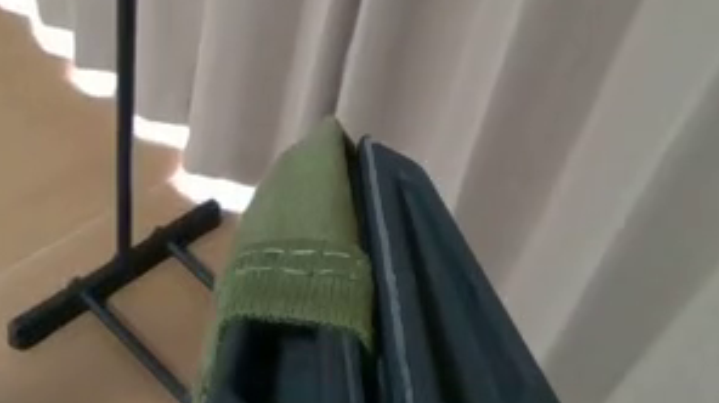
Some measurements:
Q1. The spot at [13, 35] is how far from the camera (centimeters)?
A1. 138.4

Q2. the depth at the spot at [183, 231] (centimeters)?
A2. 117.2

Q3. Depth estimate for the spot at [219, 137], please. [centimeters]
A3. 115.0

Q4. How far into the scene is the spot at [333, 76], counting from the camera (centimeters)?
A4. 99.0

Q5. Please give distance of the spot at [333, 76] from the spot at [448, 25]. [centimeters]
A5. 19.5

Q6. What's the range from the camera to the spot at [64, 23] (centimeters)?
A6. 128.3

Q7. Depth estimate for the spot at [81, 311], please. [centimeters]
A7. 106.4

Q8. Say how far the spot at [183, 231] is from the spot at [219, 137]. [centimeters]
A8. 15.4

